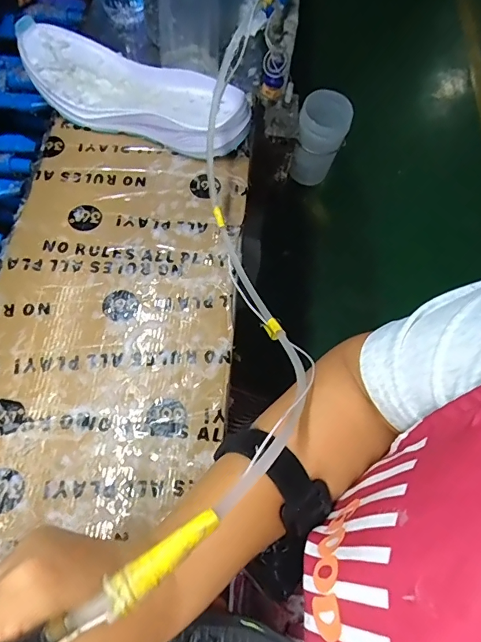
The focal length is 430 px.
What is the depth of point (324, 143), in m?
0.64
